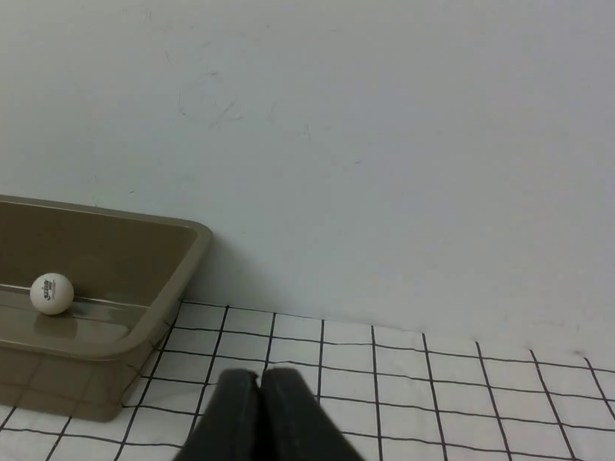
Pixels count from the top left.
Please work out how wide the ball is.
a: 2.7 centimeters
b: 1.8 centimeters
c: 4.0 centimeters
c
